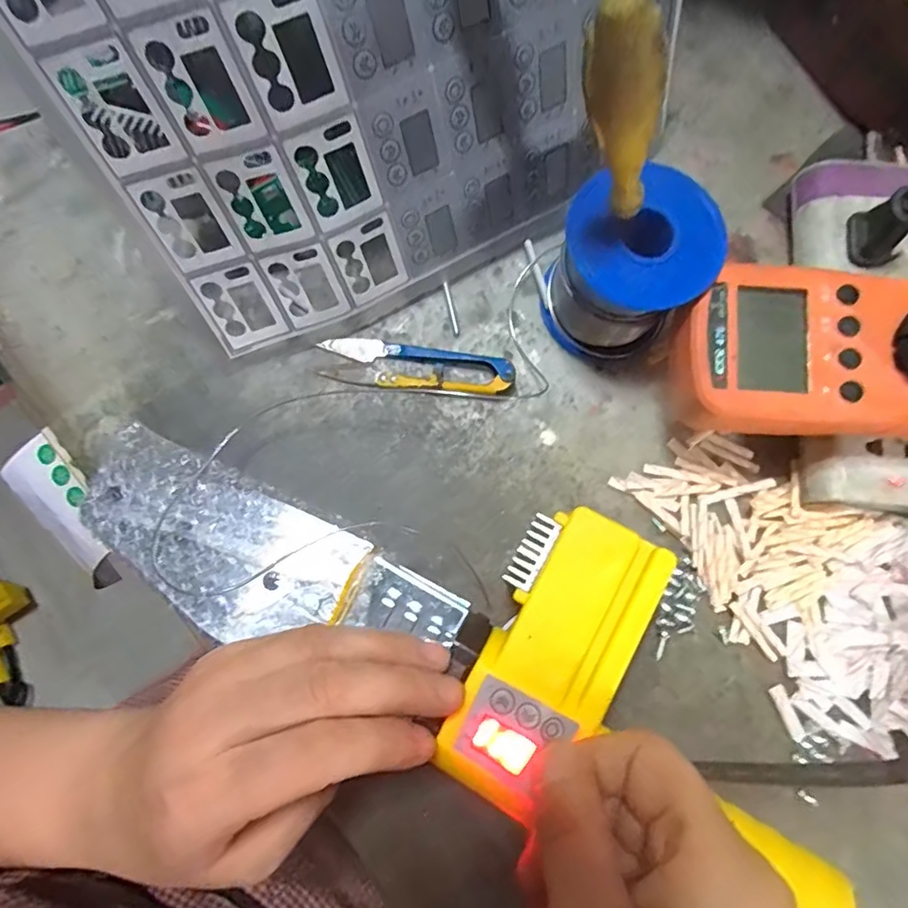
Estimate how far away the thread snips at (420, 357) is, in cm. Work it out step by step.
Edge pixels: (316, 346), (515, 376)
True size ~ 10.0 cm
Size in pixels = sqrt((515 - 316)**2 + (376 - 346)**2) = 201 px
Focal length ~ 550 px
Depth = focal length * true size / size in pixels = 550 * 10.0 / 201 = 27.4 cm
